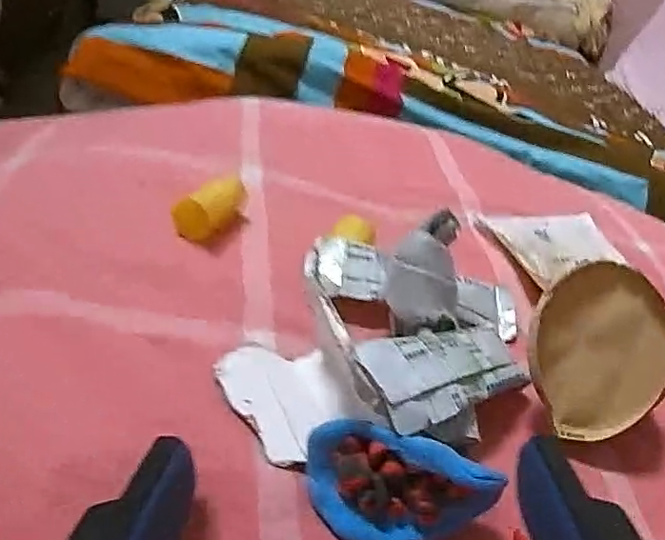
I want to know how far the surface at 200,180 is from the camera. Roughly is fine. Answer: 23 centimetres
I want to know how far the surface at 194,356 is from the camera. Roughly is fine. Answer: 15 centimetres
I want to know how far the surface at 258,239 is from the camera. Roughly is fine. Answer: 21 centimetres
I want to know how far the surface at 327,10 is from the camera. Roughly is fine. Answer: 121 centimetres
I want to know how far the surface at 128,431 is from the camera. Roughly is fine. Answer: 13 centimetres
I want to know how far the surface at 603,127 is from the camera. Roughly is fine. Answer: 111 centimetres
